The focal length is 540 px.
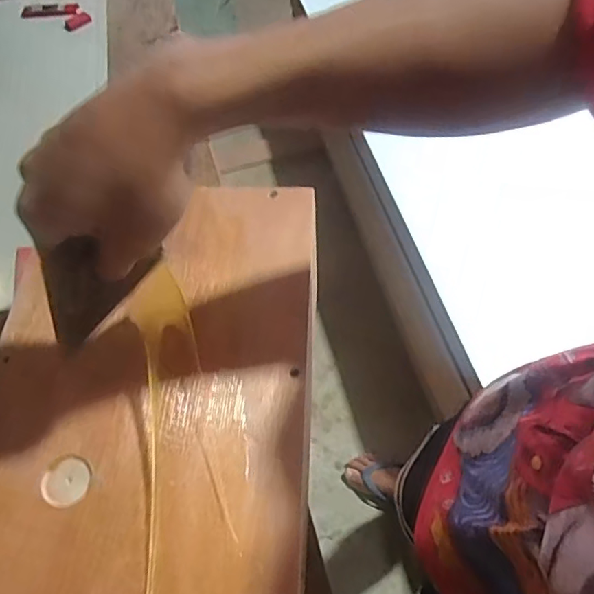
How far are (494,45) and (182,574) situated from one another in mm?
348

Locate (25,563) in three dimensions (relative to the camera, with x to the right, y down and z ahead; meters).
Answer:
(-0.179, 0.176, 0.344)

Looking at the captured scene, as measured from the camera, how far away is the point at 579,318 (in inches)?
43.14

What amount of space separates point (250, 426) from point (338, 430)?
3.449ft

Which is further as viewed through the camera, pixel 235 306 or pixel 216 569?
pixel 235 306

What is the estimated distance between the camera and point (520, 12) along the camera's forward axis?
0.867 feet

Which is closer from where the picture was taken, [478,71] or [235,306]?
[478,71]

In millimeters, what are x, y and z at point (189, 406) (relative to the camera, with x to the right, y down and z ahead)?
(-79, 81, 389)

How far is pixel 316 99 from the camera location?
0.266 metres

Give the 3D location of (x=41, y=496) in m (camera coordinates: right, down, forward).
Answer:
(-0.179, 0.139, 0.366)

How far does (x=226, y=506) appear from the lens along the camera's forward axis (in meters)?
0.355

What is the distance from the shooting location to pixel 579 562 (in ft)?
0.906

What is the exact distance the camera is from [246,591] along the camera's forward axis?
329mm

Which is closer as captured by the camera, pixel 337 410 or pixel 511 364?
pixel 511 364

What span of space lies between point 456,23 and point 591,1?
60 mm

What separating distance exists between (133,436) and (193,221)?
19.9 cm

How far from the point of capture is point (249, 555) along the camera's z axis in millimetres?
340

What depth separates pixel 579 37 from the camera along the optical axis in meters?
0.257

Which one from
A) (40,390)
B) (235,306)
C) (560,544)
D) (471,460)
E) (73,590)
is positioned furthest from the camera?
(471,460)

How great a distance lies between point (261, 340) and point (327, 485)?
97.4 cm

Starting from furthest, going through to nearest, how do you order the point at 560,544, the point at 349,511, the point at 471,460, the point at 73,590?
the point at 349,511
the point at 471,460
the point at 73,590
the point at 560,544

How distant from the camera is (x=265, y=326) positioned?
1.553ft

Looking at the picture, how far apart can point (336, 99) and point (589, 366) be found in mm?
302
